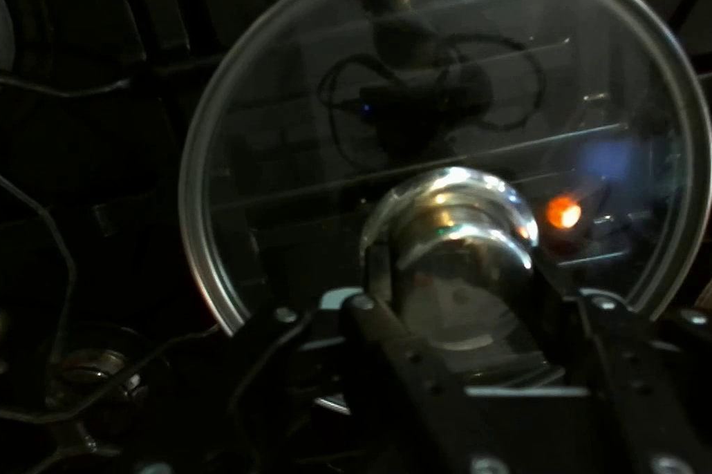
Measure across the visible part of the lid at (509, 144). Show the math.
Actual span ≈ 17.8 cm
Endpoints: (183, 157), (711, 136)
Span in pixels = √((711 − 183)² + (157 − 136)²) = 528 px
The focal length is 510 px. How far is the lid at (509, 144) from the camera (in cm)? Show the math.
Distance from the camera = focal length × actual span ÷ span in pixels = 510 × 17.8 ÷ 528 = 17.2 cm
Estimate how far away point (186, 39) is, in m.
0.24
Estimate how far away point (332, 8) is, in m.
0.16
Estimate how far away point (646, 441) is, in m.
0.07
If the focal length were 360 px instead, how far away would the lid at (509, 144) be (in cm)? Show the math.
Distance from the camera = focal length × actual span ÷ span in pixels = 360 × 17.8 ÷ 528 = 12.1 cm
